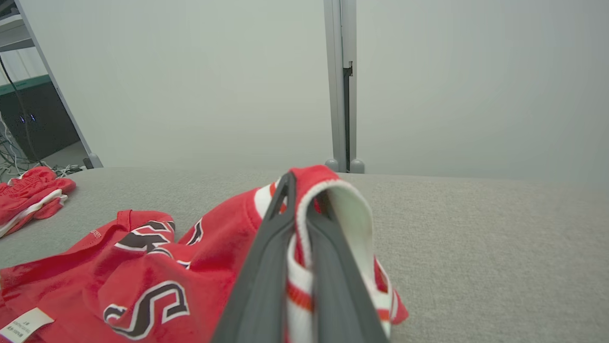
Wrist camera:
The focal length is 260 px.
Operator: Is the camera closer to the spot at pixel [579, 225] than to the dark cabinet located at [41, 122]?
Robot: yes
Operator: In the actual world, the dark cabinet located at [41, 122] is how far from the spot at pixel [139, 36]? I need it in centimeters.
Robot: distance from the dark cabinet located at [41, 122] to the spot at pixel [139, 36] is roughly 157.0 cm
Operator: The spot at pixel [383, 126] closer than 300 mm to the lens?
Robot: no
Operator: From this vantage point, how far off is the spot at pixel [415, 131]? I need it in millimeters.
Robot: The distance between the lens and the spot at pixel [415, 131] is 629 mm.
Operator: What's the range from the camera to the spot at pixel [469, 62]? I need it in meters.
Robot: From the lens, the spot at pixel [469, 62] is about 0.526 m away.
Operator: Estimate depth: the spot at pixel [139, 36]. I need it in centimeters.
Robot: The z-distance from the camera to the spot at pixel [139, 36] is 69.2 cm.
